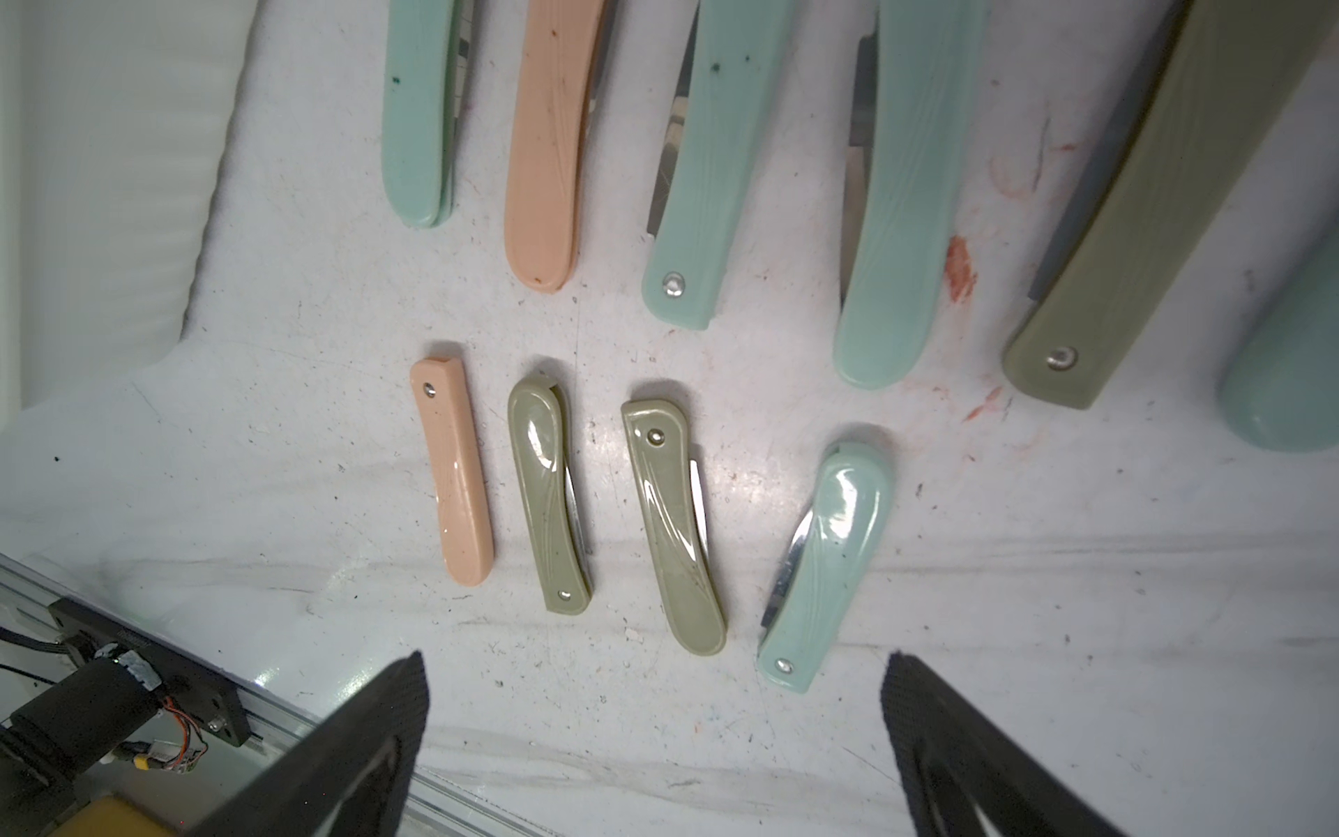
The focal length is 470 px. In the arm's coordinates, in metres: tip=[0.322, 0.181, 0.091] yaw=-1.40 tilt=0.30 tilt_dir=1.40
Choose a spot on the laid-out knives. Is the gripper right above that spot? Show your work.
Laid-out knives: pixel (682, 521)
Spot straight below the gripper: (717, 491)
Offset right in the image ≈ -0.010 m
Offset up in the image ≈ -0.007 m
Image right, in the arm's axes = (cos(yaw), sin(yaw)) = (cos(-1.40), sin(-1.40)) = (0.170, -0.985)
Image up, in the arm's axes = (-sin(yaw), cos(yaw)) = (0.985, 0.170)
Move = offset right × image right + offset up × image up = -0.010 × (0.170, -0.985) + (-0.007) × (0.985, 0.170) = (-0.009, 0.009) m
New position = tip + move = (0.322, 0.181) + (-0.009, 0.009) = (0.313, 0.190) m
Distance to move = √((-0.009)² + 0.009²) = 0.013 m
Lined up (within 0.02 m)? 0.013 < 0.02, so yes
